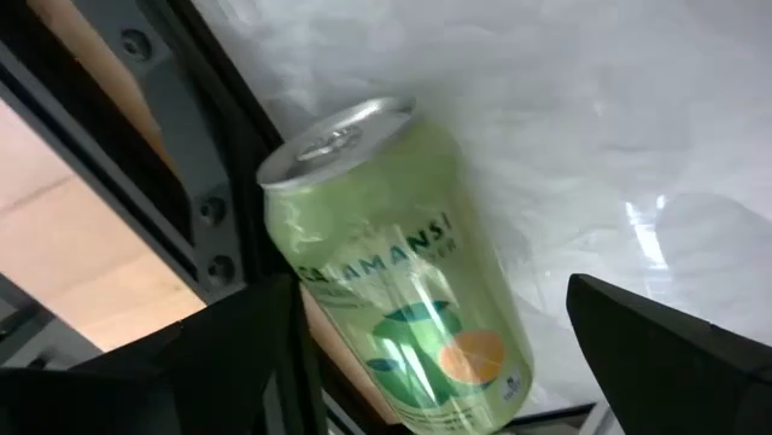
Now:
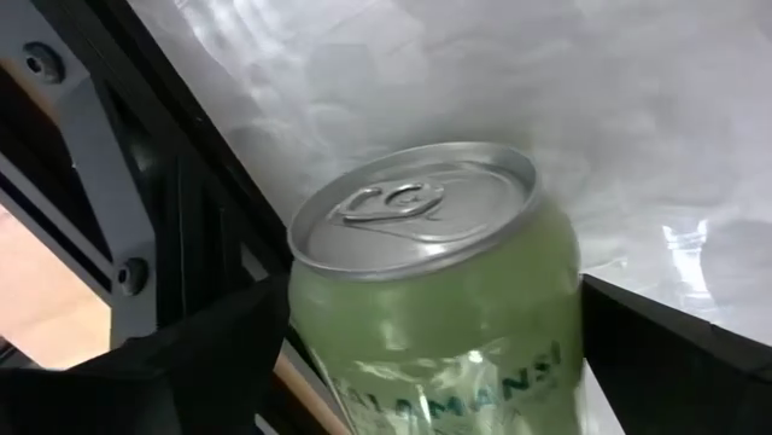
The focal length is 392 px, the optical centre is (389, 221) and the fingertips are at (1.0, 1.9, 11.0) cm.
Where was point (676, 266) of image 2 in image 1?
[638, 240]
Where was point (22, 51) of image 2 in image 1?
[121, 37]
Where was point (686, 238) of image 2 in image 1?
[648, 214]
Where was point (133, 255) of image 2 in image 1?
[211, 195]
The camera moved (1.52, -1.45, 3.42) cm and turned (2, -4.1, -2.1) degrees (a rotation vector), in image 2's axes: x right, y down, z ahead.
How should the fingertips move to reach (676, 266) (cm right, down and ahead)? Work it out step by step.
In image 1: (638, 240)
Lens distortion: small
Corrected for the turn = (638, 240) rotated by (-2, 4.1, 2.1) degrees = (679, 265)
Disparity in x = 679 - 676 = 3 px, too small to triangulate
Estimated depth ≈ 12.4 cm
Right of the camera = (x - centre x) · depth / focal length = (676 - 389) · 12.4 / 392 = 9.1 cm
Down from the camera = (y - centre y) · depth / focal length = (266 - 221) · 12.4 / 392 = 1.4 cm
From the fingertips = (right, down, depth) - fingertips = (9.1, 1.4, 12.4) - (1.0, 1.9, 11.0) = (8.1, -0.5, 1.4) cm
Would the fingertips close on that exact spot? no
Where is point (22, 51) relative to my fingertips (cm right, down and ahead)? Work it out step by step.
In image 1: (121, 37)
Lens distortion: small
Corrected for the turn = (121, 37) rotated by (-2, 4.1, 2.1) degrees = (170, 52)
Disparity in x = 170 - 22 = 148 px
Pixels from centre = 170 - 389 = -219 px
Depth = (focal length · move right - pixels from centre · move ahead) / disparity = (392 · 1.52 - (-219) · 3.42) / 148 = (595.84 - (-748.98)) / 148 = 1344.82 / 148 = 9.1 cm
Right of the camera = (x - centre x) · depth / focal length = (22 - 389) · 9.1 / 392 = -8.5 cm
Down from the camera = (y - centre y) · depth / focal length = (51 - 221) · 9.1 / 392 = -3.9 cm
From the fingertips = (right, down, depth) - fingertips = (-8.5, -3.9, 9.1) - (1.0, 1.9, 11.0) = (-9.5, -5.8, -1.9) cm
Would the fingertips close on that exact spot? no
